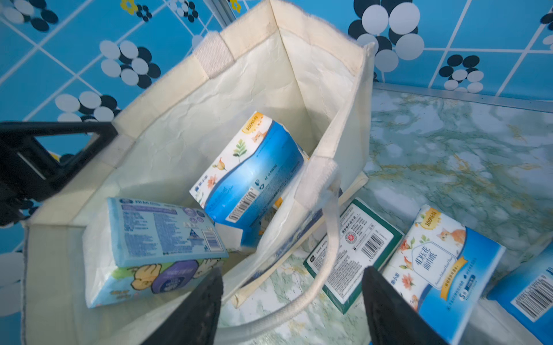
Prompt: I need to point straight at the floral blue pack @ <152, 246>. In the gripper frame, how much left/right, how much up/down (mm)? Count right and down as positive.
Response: -154, 83

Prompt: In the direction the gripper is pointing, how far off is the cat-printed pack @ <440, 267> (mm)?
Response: 108

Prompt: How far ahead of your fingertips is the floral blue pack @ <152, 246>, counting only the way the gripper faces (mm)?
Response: 95

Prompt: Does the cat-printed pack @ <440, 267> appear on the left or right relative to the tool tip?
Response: right

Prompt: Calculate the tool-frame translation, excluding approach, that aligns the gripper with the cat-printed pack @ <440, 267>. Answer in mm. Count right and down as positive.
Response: 195, 129

